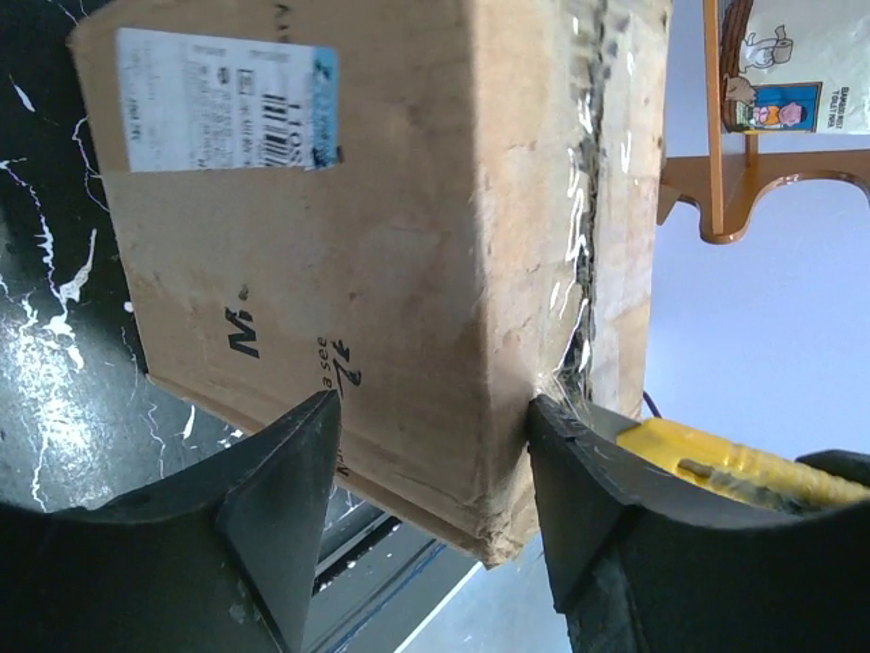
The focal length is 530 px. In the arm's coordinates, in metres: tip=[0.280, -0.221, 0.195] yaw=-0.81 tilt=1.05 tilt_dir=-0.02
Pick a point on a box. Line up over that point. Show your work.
Box: at (382, 244)
Spot straight below the gripper: (430, 400)
Offset right in the image ≈ -0.019 m
Offset up in the image ≈ 0.044 m
Image right, in the arm's axes = (cos(yaw), sin(yaw)) = (cos(-0.81), sin(-0.81)) = (0.689, -0.724)
Image up, in the arm's axes = (-sin(yaw), cos(yaw)) = (0.724, 0.689)
Move = offset right × image right + offset up × image up = -0.019 × (0.689, -0.724) + 0.044 × (0.724, 0.689) = (0.019, 0.044) m
Goal = tip + move = (0.280, -0.221) + (0.019, 0.044) = (0.299, -0.177) m
Distance to move = √(0.019² + 0.044²) = 0.048 m
Lined up already (within 0.02 m)? 0.048 ≥ 0.02, so no
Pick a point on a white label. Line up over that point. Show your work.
White label: at (210, 102)
Spot straight below the gripper: (430, 400)
Offset right in the image ≈ -0.023 m
Offset up in the image ≈ 0.084 m
Image right, in the arm's axes = (cos(yaw), sin(yaw)) = (cos(-0.81), sin(-0.81)) = (0.689, -0.724)
Image up, in the arm's axes = (-sin(yaw), cos(yaw)) = (0.724, 0.689)
Move = offset right × image right + offset up × image up = -0.023 × (0.689, -0.724) + 0.084 × (0.724, 0.689) = (0.045, 0.075) m
Goal = tip + move = (0.280, -0.221) + (0.045, 0.075) = (0.325, -0.146) m
Distance to move = √(0.045² + 0.075²) = 0.087 m
Lined up already (within 0.02 m)? 0.087 ≥ 0.02, so no
